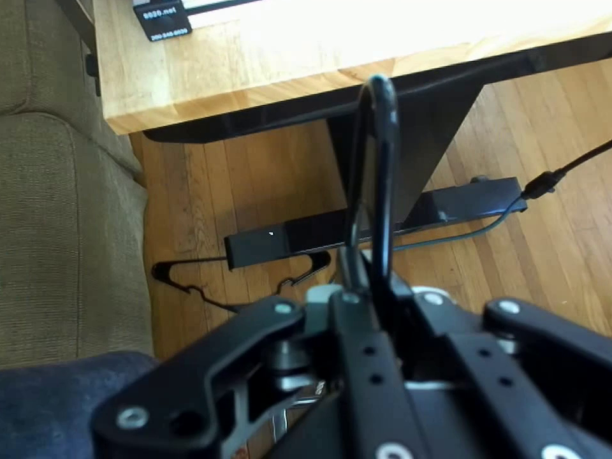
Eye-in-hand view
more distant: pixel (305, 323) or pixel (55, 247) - pixel (55, 247)
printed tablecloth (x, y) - not in the image
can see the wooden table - yep
